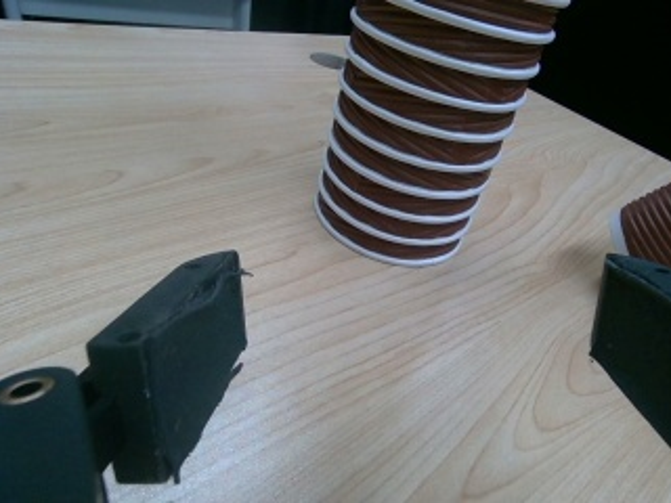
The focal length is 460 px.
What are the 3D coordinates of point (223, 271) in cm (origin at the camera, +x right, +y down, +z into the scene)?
(-2.1, 0.4, 9.0)

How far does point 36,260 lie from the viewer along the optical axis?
0.192 metres

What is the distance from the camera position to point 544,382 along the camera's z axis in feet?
0.622

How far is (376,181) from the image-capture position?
21.1cm

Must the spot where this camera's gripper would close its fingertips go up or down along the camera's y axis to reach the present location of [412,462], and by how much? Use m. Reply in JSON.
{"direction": "down", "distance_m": 0.064}

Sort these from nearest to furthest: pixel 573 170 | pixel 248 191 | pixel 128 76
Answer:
pixel 248 191
pixel 128 76
pixel 573 170

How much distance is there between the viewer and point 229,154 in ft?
0.939

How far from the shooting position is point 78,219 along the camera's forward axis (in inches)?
8.47

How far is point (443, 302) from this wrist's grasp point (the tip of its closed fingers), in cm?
11.2

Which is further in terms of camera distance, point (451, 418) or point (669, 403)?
point (451, 418)

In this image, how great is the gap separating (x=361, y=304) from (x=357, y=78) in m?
0.101

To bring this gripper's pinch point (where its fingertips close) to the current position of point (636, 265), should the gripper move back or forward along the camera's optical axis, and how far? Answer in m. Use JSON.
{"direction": "back", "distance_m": 0.030}

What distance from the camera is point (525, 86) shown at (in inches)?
7.56

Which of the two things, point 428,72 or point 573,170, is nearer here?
point 428,72

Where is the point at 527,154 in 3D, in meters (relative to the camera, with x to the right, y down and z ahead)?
(0.170, -0.086, 0.389)

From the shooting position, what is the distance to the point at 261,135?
314mm

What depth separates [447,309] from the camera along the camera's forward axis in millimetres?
215

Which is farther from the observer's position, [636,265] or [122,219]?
[122,219]

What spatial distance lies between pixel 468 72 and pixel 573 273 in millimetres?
151

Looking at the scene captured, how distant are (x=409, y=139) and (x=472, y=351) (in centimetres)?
9.7

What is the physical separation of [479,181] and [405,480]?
0.454 feet

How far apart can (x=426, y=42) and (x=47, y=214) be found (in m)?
0.180

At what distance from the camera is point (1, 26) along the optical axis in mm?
362

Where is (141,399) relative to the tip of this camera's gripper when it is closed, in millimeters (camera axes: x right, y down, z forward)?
(-47, 13, -45)

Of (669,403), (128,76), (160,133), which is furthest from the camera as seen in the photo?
(128,76)

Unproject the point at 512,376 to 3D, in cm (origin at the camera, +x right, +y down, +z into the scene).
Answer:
(7.6, 5.4, 19.0)

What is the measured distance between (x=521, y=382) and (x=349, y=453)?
0.084m
